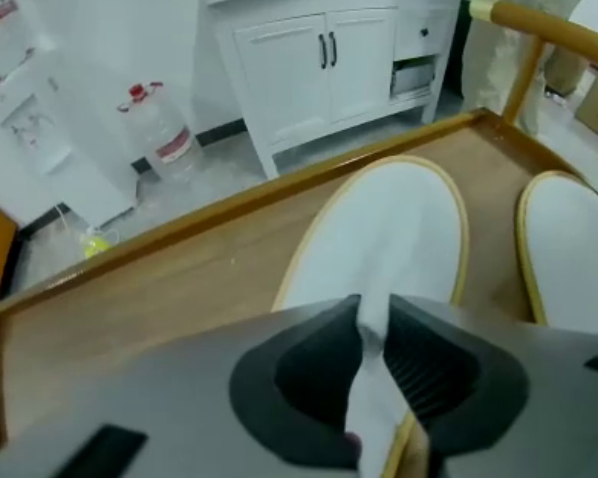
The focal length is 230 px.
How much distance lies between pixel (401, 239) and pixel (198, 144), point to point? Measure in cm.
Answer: Roughly 131 centimeters
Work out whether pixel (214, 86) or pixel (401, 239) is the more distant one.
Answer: Pixel (214, 86)
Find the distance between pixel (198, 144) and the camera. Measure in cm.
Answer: Roughly 118 centimeters
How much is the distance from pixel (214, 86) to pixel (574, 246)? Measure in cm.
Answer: Roughly 138 centimeters
